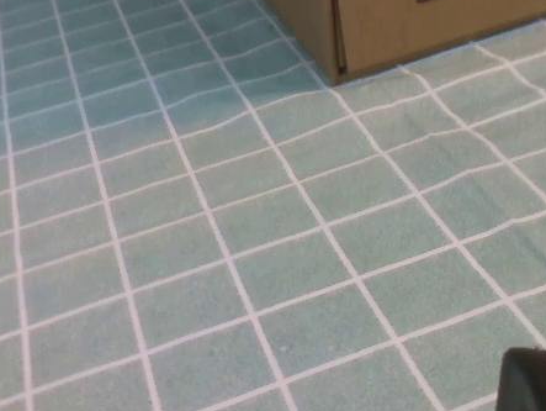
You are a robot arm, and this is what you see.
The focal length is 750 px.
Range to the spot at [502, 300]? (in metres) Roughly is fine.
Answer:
0.30 metres
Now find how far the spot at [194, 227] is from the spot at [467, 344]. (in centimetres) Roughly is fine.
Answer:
15 centimetres
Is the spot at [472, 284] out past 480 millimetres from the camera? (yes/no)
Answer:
no
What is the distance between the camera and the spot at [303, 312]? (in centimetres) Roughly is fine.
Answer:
31 centimetres
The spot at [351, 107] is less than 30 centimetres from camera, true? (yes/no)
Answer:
no
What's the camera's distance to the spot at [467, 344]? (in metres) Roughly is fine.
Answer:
0.28 metres
